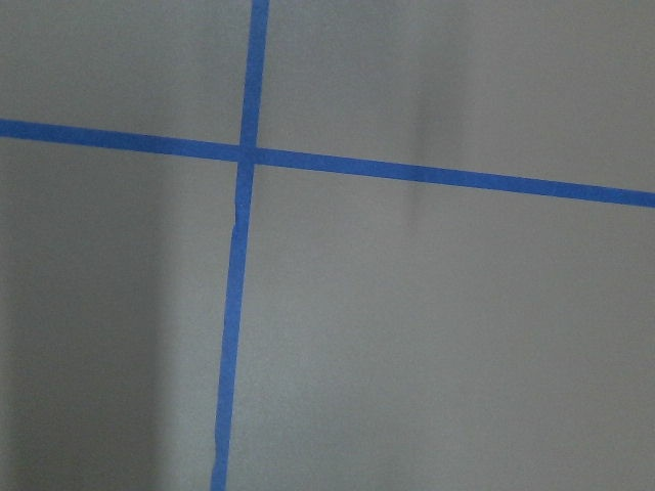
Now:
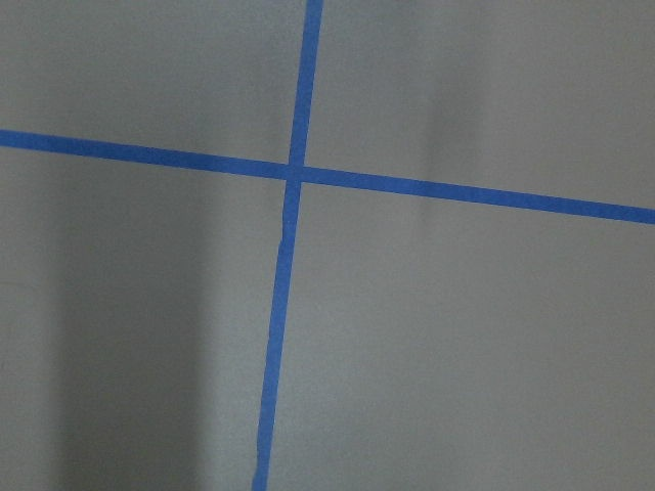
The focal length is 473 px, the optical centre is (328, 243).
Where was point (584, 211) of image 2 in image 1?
[548, 190]
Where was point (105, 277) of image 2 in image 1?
[49, 267]
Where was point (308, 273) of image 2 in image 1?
[264, 259]
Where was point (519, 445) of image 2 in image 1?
[484, 430]
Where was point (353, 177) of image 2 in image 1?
[308, 158]
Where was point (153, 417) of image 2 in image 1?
[105, 412]
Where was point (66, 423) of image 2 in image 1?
[13, 420]
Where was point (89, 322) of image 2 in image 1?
[33, 315]
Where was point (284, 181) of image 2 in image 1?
[235, 163]
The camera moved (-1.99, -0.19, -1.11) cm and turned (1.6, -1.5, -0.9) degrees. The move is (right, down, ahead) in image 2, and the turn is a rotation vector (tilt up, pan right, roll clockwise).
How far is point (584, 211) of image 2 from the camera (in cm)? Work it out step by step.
Match in image 1: (548, 190)
Lens distortion: small
With the camera's turn undone = (548, 190) rotated by (-1.6, 1.5, 0.9) degrees = (563, 206)
Disparity in x = 563 - 584 = -21 px
Pixels from centre = 563 - 328 = 235 px
Depth = (focal length * move right - pixels from centre * move ahead) / disparity = (473 * (-1.99) - 235 * (-1.11)) / (-21) = (-941.27 - (-260.85)) / (-21) = -680.42 / (-21) = 32.4 cm
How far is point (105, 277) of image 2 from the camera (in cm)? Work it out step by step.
Match in image 1: (49, 267)
Lens distortion: small
With the camera's turn undone = (49, 267) rotated by (-1.6, 1.5, 0.9) degrees = (65, 276)
Disparity in x = 65 - 105 = -40 px
Pixels from centre = 65 - 328 = -263 px
Depth = (focal length * move right - pixels from centre * move ahead) / disparity = (473 * (-1.99) - (-263) * (-1.11)) / (-40) = (-941.27 - 291.93) / (-40) = -1233.2 / (-40) = 30.8 cm
